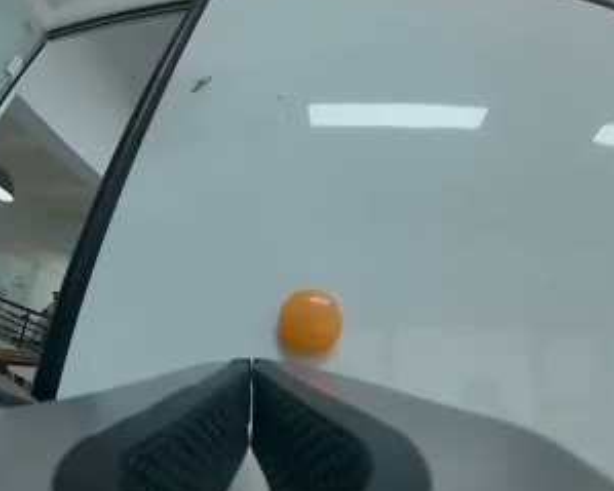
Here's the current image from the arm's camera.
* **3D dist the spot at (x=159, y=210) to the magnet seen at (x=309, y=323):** 11.4 cm
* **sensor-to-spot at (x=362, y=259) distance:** 16.5 cm
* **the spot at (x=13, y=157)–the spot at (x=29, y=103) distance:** 249.1 cm
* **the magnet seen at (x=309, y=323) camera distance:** 14.7 cm
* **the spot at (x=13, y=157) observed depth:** 250.6 cm
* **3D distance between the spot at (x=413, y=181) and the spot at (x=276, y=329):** 11.4 cm
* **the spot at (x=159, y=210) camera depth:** 17.7 cm
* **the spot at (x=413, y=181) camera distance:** 17.9 cm
